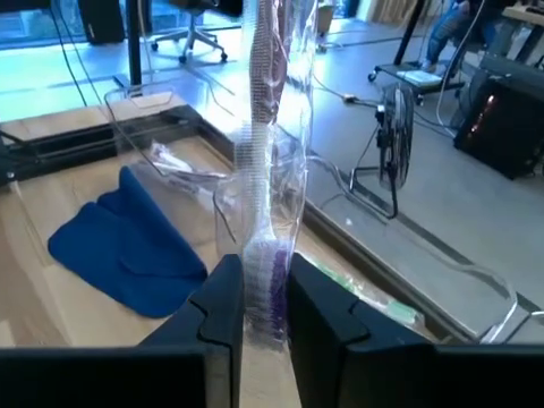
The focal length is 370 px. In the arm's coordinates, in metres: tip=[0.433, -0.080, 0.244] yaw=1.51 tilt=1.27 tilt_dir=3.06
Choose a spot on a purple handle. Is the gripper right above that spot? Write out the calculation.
Purple handle: pixel (266, 289)
Going straight down, the gripper lands at: (266, 265)
Error right in the image ≈ -0.001 m
Error up in the image ≈ -0.013 m
Image right, in the arm's axes = (cos(yaw), sin(yaw)) = (cos(1.51), sin(1.51)) = (0.061, 0.998)
Image up, in the arm's axes = (-sin(yaw), cos(yaw)) = (-0.998, 0.061)
Move = error right × image right + error up × image up = -0.001 × (0.061, 0.998) + (-0.013) × (-0.998, 0.061) = (0.013, -0.002) m
Goal = tip + move = (0.433, -0.080) + (0.013, -0.002) = (0.446, -0.082) m
Length of the move = √(0.013² + (-0.002)²) = 0.013 m
Lined up (within 0.02 m)? 0.013 < 0.02, so yes
